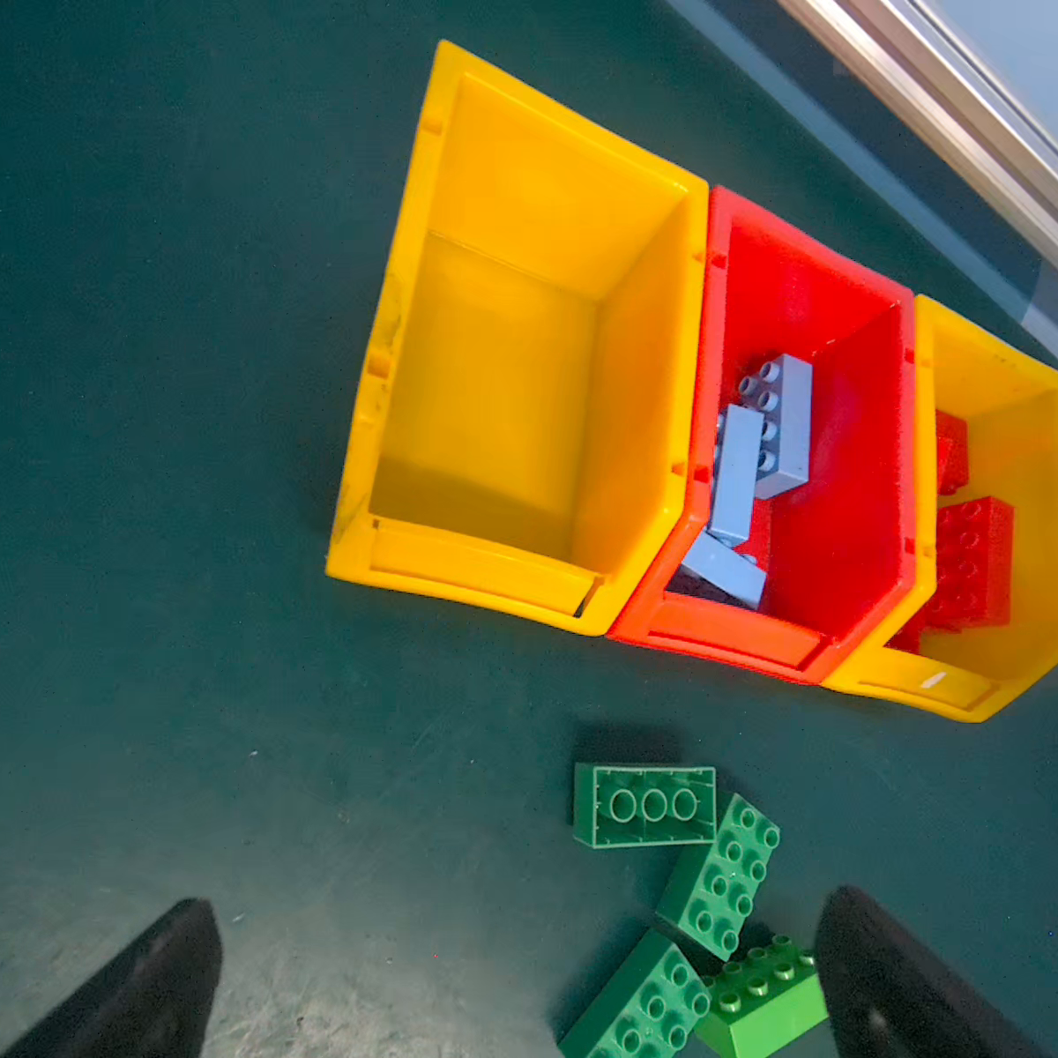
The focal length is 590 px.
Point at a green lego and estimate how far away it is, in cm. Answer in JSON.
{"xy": [719, 872], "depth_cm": 27.1}
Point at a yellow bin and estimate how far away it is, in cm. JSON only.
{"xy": [514, 479], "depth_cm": 28.5}
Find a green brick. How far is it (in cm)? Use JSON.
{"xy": [637, 806], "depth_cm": 26.3}
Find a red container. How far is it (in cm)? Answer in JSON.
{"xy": [790, 299], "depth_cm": 29.5}
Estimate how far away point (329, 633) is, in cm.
24.8
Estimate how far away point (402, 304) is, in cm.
20.3
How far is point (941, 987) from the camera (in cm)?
7.0
